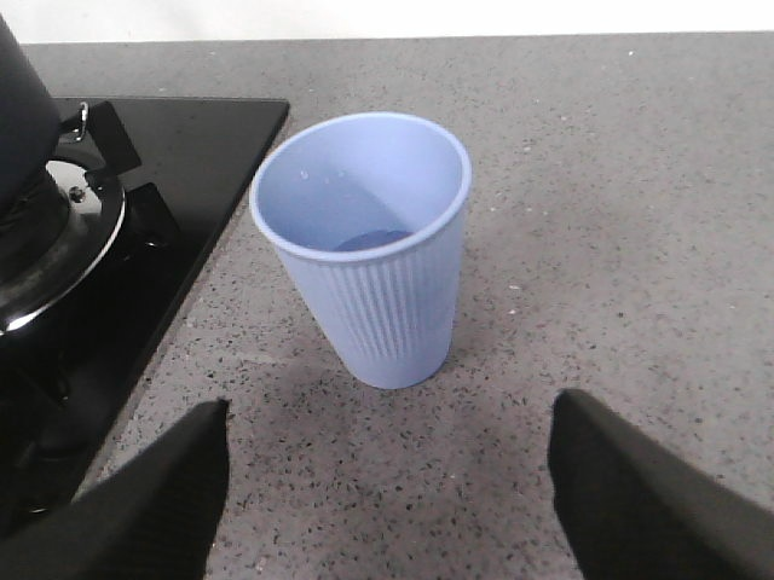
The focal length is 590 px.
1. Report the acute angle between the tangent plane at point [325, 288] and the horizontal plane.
~84 deg
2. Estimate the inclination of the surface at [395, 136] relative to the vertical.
~20 deg
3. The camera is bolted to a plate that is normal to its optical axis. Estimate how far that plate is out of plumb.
~49 deg
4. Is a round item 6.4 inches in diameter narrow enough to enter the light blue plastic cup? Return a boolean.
false
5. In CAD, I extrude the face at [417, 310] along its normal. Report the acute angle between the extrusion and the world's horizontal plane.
~6 deg
